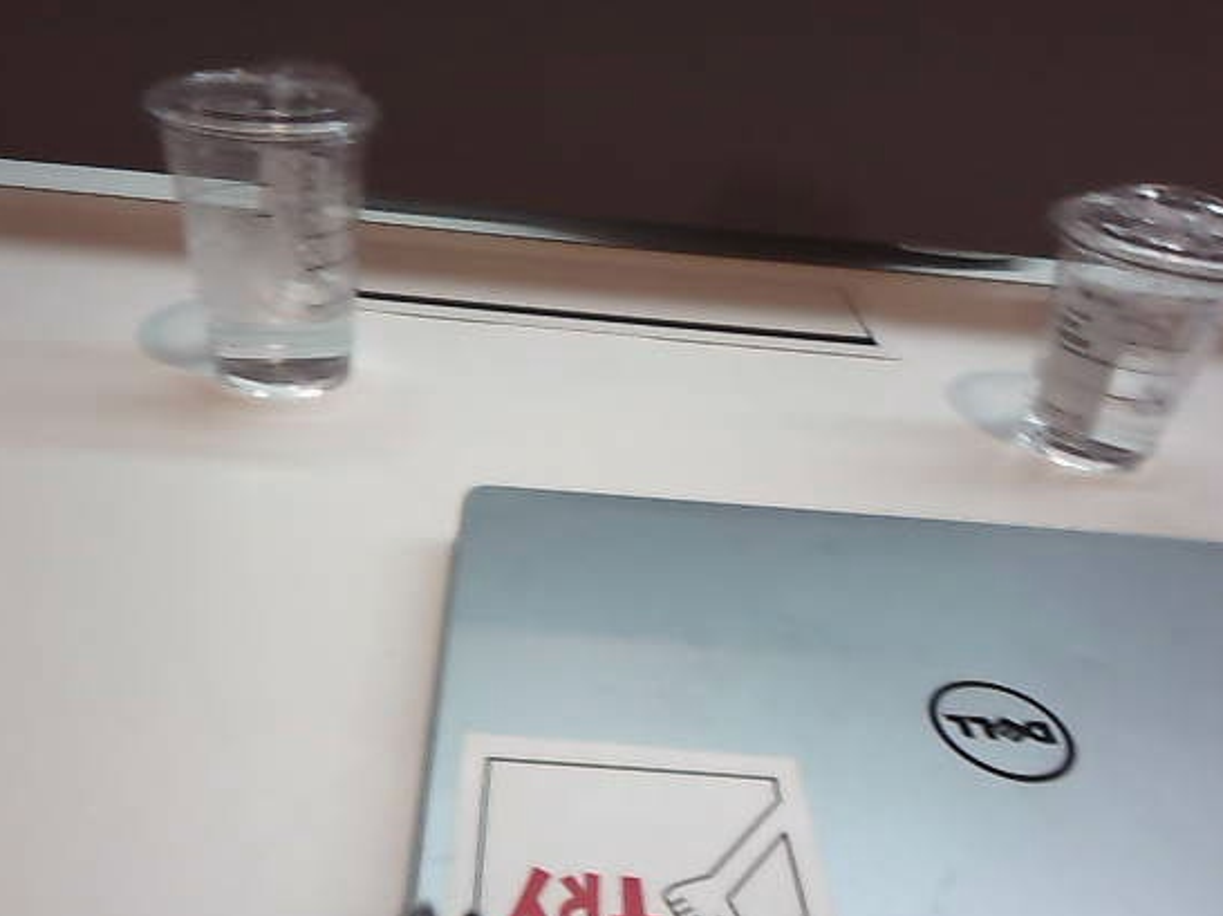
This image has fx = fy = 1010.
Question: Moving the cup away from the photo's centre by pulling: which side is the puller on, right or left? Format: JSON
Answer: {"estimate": "left"}

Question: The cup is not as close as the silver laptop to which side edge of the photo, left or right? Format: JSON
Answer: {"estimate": "right"}

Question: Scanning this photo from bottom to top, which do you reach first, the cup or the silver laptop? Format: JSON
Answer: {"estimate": "the silver laptop"}

